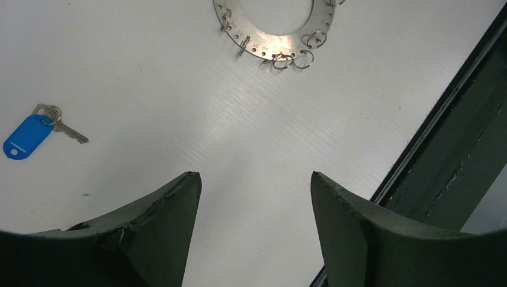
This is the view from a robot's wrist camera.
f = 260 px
The blue key at 32,131 lies at roughly 23.9 cm from the camera.
A ruler laid along the blue key at 32,131 would read about 5.0 cm.
